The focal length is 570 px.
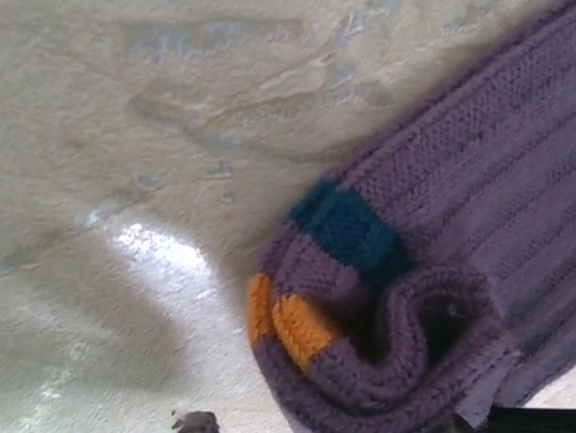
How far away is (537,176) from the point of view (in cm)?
11.0

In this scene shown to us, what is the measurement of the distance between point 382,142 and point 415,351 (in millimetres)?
35

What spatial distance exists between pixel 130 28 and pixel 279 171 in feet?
0.100

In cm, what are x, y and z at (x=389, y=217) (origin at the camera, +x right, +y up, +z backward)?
(1.8, 0.0, -9.8)

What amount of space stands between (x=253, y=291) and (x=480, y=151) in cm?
4.7

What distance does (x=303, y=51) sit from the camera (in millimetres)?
83

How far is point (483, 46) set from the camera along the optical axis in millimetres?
94

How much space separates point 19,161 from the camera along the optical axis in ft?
0.247

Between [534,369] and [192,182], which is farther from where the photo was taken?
[534,369]

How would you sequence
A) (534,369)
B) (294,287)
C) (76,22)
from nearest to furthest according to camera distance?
(76,22) < (294,287) < (534,369)

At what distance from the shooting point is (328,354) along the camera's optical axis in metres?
0.086

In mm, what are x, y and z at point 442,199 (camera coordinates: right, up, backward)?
(28, 3, -101)

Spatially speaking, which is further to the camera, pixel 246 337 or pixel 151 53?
pixel 246 337

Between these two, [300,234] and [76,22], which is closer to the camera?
[76,22]

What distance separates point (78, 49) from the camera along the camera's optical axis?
0.072 metres

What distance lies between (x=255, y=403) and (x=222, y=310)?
0.087 ft

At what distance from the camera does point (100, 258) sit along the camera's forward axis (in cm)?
8.6

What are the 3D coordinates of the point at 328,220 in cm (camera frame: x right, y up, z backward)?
(0.7, -0.1, -9.4)

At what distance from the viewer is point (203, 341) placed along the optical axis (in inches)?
4.01

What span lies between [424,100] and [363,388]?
4.8 cm

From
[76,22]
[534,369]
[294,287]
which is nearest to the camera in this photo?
[76,22]

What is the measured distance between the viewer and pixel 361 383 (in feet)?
0.283

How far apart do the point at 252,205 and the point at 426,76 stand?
0.116 ft
